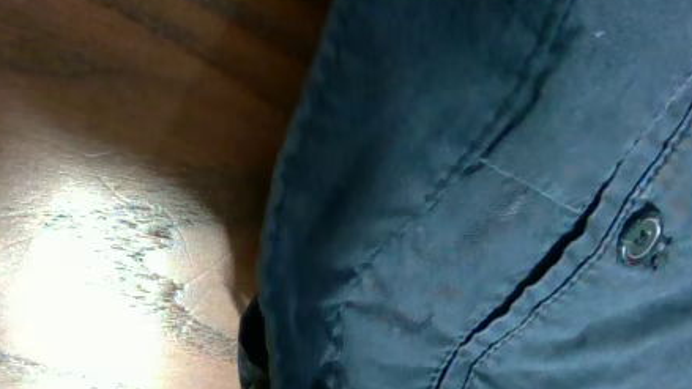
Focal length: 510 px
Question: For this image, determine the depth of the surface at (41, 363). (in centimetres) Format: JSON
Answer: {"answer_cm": 10.3}

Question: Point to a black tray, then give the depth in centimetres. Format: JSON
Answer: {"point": null, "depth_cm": null}

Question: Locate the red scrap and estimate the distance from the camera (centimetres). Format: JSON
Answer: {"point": null, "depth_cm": null}

